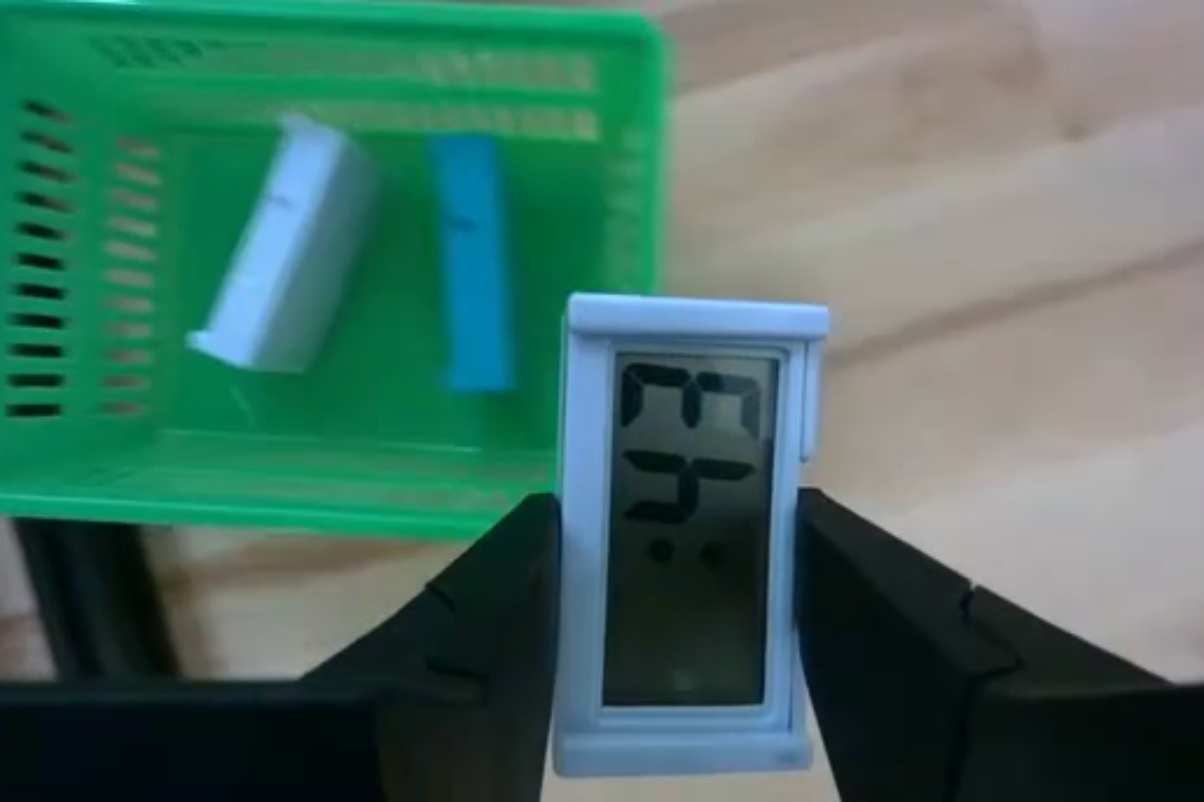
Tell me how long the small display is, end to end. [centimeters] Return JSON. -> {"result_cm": 4.3}
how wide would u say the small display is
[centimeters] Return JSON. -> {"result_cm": 2.0}
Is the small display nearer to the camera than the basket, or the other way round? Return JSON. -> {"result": "small display"}
